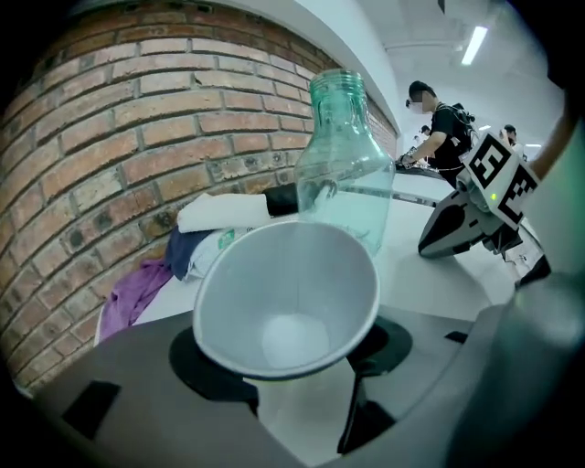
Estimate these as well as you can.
### Which is nearer to us in this shot, the point at (351, 237) or the point at (303, 275)?
The point at (351, 237)

### Which is nearer to us in this shot, the point at (197, 269) or the point at (312, 112)?
The point at (197, 269)

### Which is nearer to us in this shot, the point at (350, 122) or the point at (206, 193)?
The point at (350, 122)

### Q: distance between the point at (350, 122) and the point at (312, 112) (metres)?
About 0.483 m

### Tell me the distance from the viewpoint to the point at (336, 151). Report lengths in metres.
About 0.119 m

### Please compute the straight-line distance between the point at (303, 275) and the point at (197, 269). Report lengths in metres.
About 0.174 m

